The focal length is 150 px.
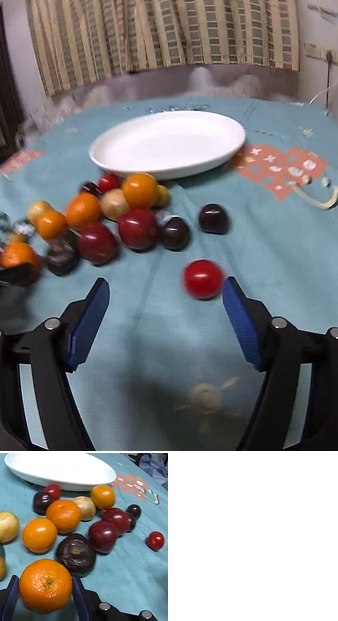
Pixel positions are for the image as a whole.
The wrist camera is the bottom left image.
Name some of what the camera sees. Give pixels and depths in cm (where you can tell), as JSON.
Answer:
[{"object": "big orange", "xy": [45, 585], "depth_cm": 9.8}, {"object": "white plate", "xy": [107, 482]}, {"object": "dark wrinkled fruit", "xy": [76, 553], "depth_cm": 15.1}]

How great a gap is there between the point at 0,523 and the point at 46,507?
7.3 cm

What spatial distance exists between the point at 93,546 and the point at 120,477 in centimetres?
30.3

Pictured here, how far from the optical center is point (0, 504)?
0.191 metres

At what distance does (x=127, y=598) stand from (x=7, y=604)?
0.126 metres

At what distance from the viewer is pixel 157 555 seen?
0.217m

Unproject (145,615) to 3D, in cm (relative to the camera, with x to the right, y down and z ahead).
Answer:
(3.9, 4.4, 7.2)

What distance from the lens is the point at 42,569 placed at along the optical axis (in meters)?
0.106

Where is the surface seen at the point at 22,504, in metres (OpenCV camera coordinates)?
(-0.092, -0.051, 0.205)

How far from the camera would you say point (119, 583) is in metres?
0.161

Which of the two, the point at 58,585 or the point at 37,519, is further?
the point at 37,519

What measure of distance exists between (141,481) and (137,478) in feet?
0.057

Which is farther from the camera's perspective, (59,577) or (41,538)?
(41,538)

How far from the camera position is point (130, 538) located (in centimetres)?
22.4

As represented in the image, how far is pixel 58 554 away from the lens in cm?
15.0

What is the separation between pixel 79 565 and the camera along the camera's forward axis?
0.144 m

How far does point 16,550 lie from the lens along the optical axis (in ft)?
0.491

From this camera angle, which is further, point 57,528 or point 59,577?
point 57,528
